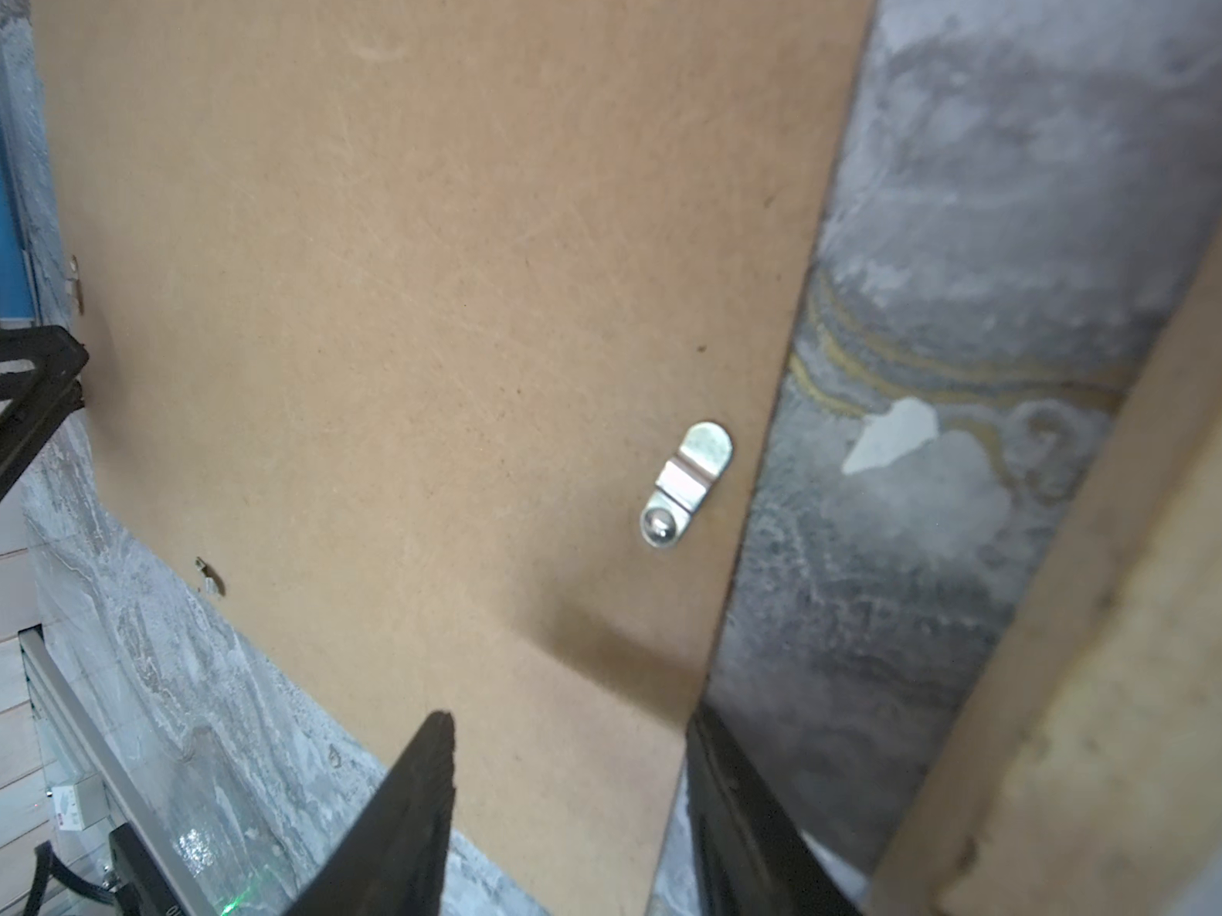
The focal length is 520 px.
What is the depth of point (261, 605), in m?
0.18
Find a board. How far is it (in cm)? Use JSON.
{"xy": [441, 229], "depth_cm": 10.2}
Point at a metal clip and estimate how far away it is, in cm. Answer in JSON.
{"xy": [693, 469], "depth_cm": 8.7}
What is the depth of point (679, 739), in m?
0.10
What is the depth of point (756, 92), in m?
0.07
